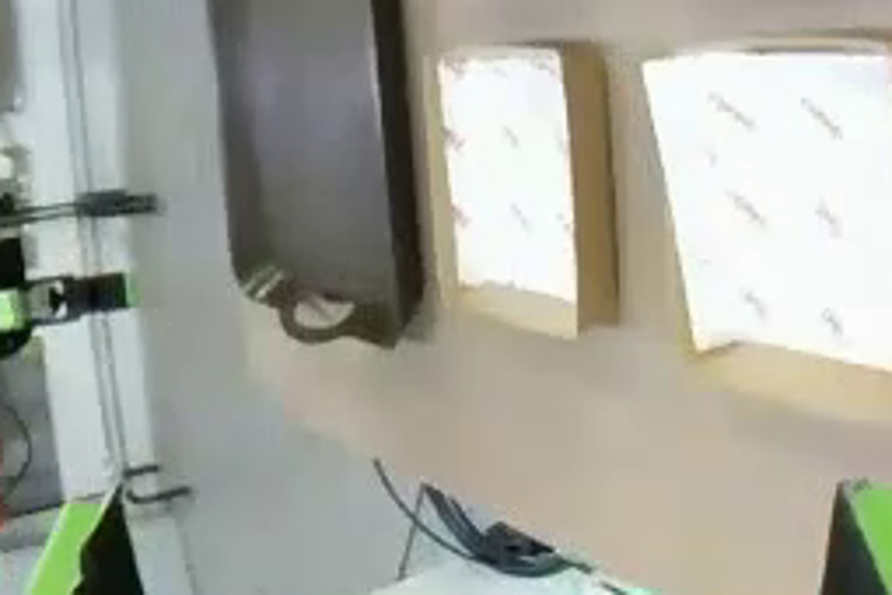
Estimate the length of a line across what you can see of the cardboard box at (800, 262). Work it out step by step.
Actual span ≈ 15.0 cm
Edges: (784, 39), (812, 409)
Span in pixels = √((812 − 784)² + (409 − 39)²) = 371 px
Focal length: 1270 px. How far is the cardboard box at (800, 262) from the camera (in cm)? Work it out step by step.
Depth = focal length × actual span ÷ span in pixels = 1270 × 15.0 ÷ 371 = 51.3 cm
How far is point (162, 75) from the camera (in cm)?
361.5
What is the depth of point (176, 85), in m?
3.552
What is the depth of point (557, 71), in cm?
60.8
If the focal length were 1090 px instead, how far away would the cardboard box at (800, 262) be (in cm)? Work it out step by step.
Depth = focal length × actual span ÷ span in pixels = 1090 × 15.0 ÷ 371 = 44.1 cm
